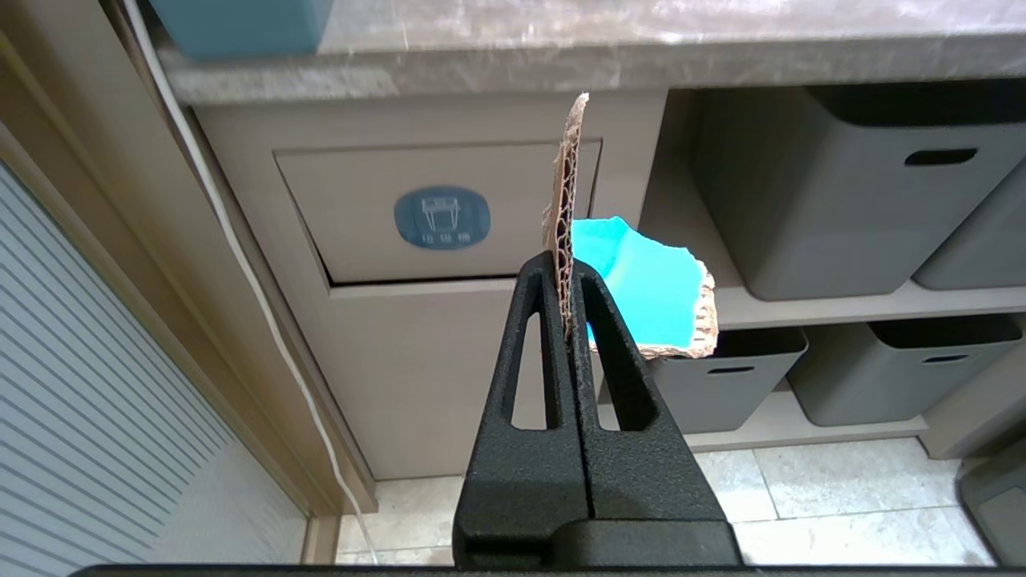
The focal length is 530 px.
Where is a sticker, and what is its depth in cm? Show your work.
Location: (443, 219)
Edge pixels: (394, 217), (490, 217)
Apparent span = 490 - 394 = 96 px
Actual span ~ 9.9 cm
Distance from the camera = focal length * actual span / apparent span = 530 * 9.9 / 96 = 54.7 cm
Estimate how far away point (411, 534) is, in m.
0.986
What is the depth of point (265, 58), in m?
0.367
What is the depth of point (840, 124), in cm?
54.0
